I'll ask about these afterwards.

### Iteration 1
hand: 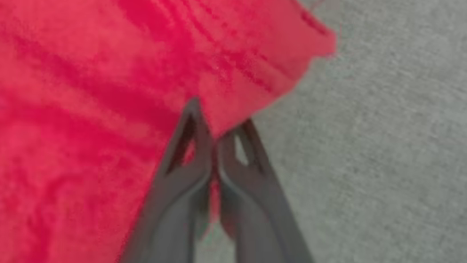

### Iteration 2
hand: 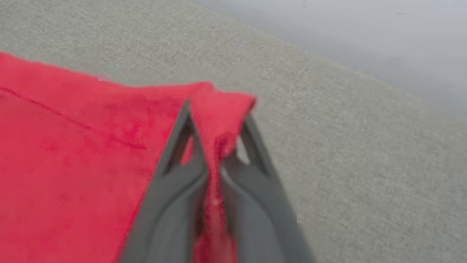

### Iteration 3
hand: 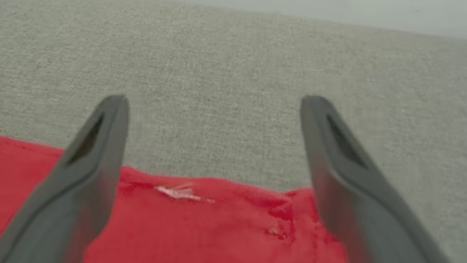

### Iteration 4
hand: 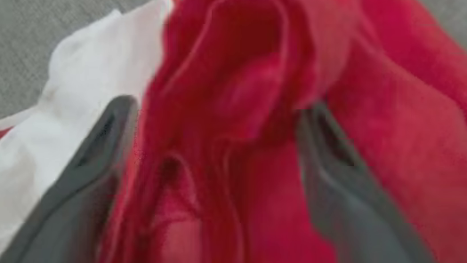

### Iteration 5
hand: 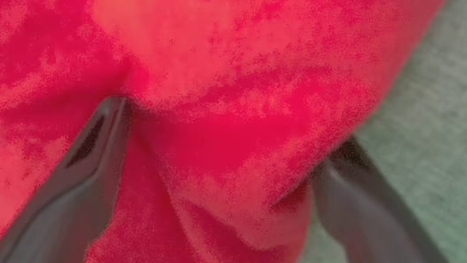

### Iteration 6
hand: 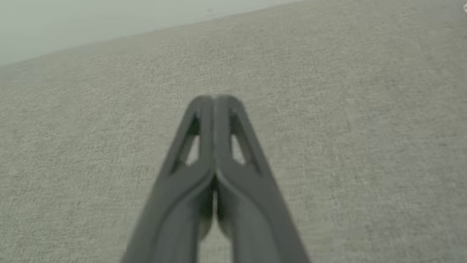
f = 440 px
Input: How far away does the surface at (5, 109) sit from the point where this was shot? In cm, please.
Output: about 40.2cm
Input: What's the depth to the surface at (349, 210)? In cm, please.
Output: about 22.9cm
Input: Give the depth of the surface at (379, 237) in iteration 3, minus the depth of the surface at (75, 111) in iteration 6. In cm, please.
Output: -28.8cm
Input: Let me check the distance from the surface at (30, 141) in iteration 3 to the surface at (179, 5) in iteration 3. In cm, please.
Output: about 18.5cm
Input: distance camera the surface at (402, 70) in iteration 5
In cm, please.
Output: about 8.7cm
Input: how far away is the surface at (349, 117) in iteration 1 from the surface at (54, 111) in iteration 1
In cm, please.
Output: about 10.2cm
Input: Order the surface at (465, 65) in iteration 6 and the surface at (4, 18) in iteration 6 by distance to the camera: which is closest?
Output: the surface at (465, 65) in iteration 6
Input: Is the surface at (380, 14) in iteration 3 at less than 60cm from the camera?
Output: yes
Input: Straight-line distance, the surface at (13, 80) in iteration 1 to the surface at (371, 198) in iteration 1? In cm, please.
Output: about 13.0cm
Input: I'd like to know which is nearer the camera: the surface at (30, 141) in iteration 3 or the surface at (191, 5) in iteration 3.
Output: the surface at (30, 141) in iteration 3
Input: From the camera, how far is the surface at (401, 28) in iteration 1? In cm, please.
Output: about 15.3cm
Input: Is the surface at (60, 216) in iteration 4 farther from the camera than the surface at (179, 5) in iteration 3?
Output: no
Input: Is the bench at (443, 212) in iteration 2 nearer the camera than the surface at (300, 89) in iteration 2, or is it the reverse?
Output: the bench at (443, 212) in iteration 2
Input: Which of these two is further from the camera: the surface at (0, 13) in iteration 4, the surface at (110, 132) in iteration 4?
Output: the surface at (0, 13) in iteration 4
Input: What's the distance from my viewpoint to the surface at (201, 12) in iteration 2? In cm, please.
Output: about 43.5cm
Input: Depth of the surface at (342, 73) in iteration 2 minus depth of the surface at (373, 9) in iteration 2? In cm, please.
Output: about -9.6cm
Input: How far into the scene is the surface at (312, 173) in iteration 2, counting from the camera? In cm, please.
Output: about 32.4cm
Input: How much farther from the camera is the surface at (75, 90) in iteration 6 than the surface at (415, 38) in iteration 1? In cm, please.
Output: 24.4cm
